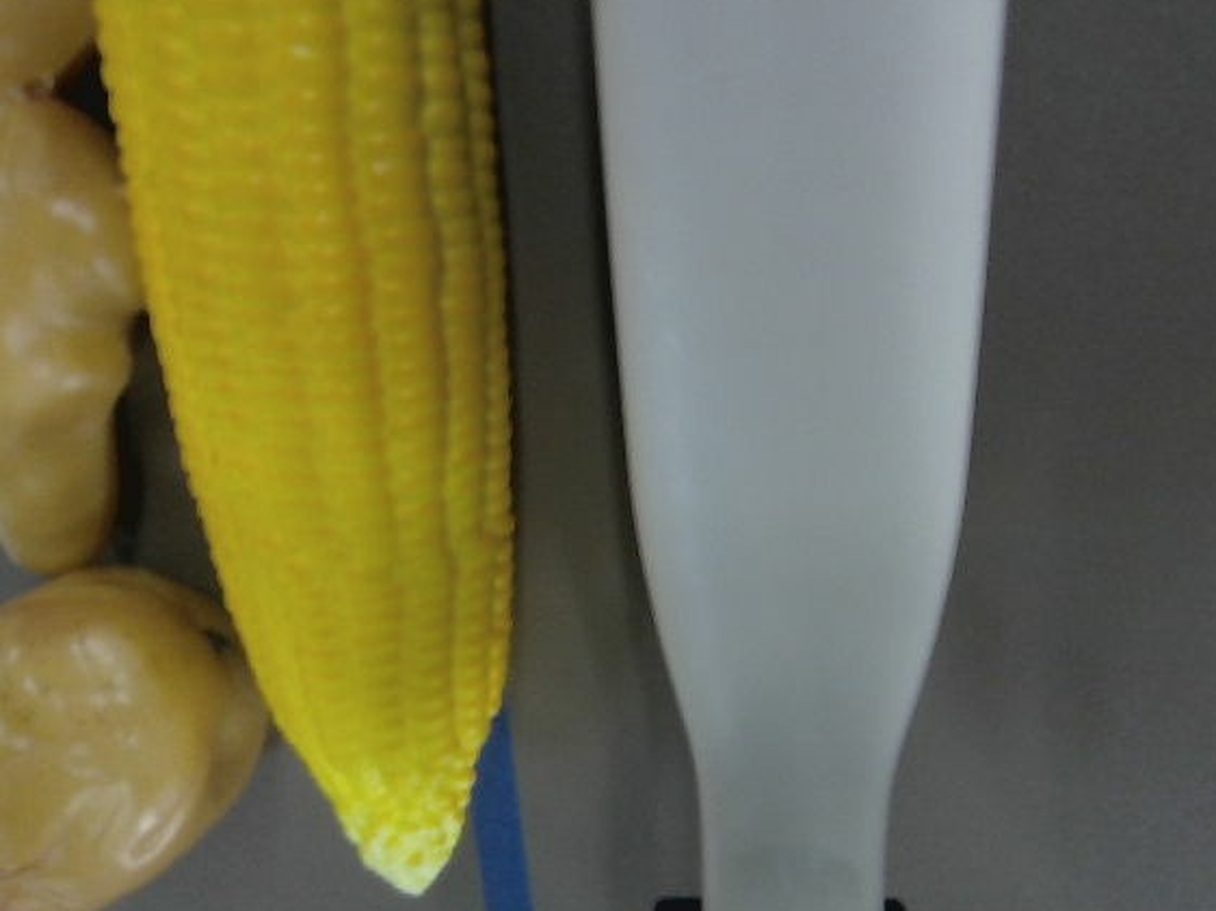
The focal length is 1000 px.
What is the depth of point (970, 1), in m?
0.109
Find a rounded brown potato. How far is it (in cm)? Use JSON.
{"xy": [133, 708], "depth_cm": 15.6}
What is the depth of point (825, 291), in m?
0.112
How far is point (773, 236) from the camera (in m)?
0.111
